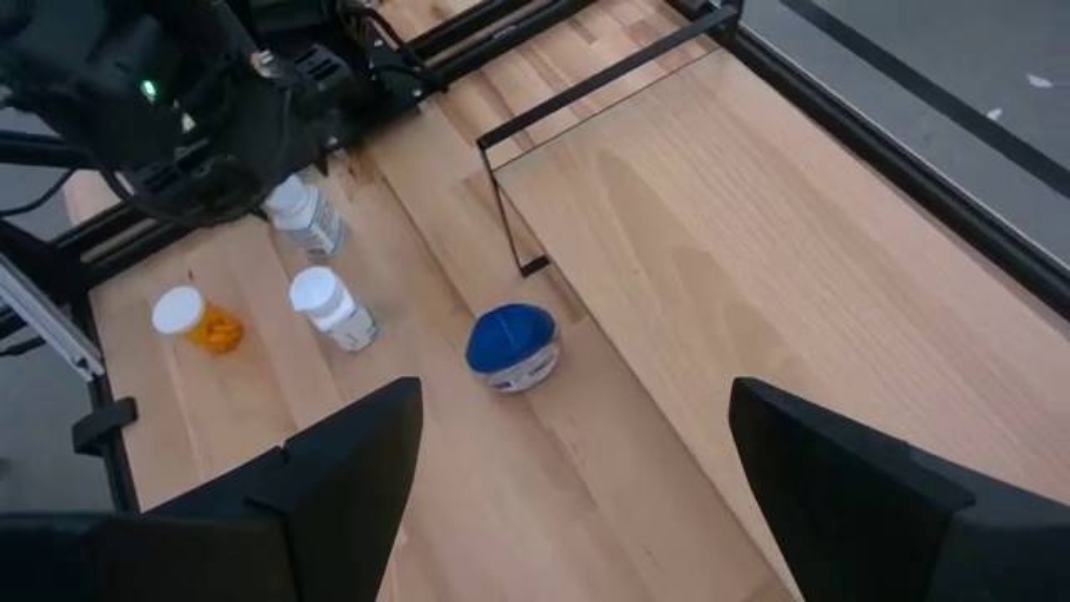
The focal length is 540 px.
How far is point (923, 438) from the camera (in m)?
0.268
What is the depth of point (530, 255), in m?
0.518
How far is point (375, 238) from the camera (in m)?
0.554
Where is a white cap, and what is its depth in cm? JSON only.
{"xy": [179, 306], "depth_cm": 47.2}
